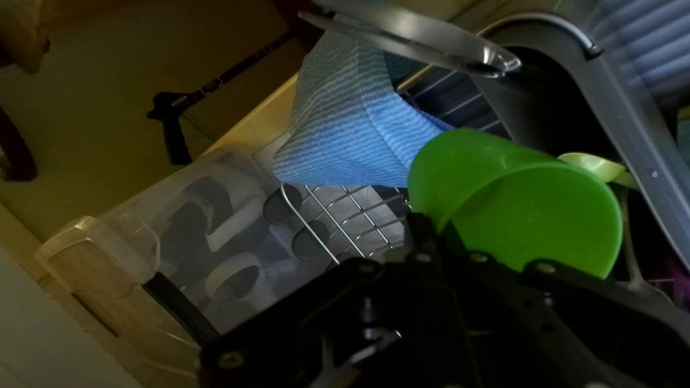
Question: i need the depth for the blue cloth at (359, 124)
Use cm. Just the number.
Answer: 35.9

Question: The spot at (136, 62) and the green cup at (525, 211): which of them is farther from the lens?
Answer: spot at (136, 62)

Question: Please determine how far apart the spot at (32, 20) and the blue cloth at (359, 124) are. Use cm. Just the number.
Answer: 82.4

